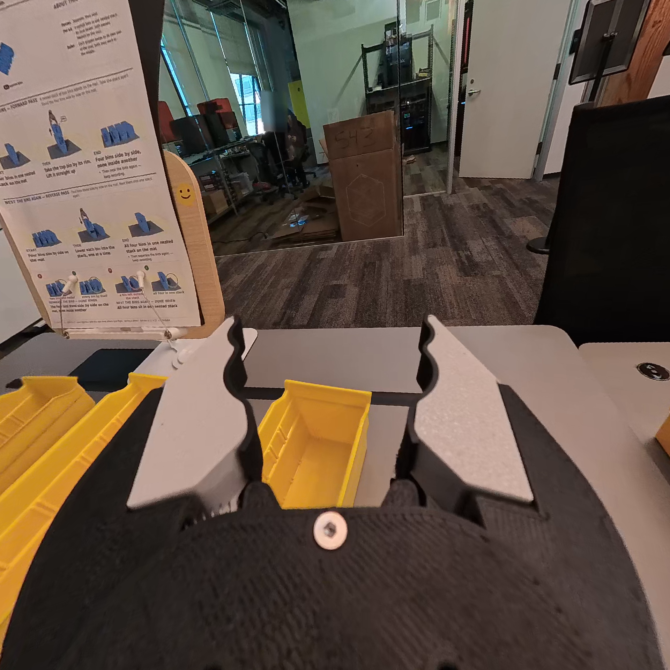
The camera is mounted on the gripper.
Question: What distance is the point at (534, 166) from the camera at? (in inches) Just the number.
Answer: 126.7

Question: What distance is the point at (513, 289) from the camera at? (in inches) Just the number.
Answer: 67.8

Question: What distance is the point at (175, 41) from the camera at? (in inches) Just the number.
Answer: 165.1

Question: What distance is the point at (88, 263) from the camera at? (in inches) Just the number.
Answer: 15.8

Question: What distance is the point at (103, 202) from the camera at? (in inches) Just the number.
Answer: 14.2

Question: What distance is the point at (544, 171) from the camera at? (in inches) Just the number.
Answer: 122.0

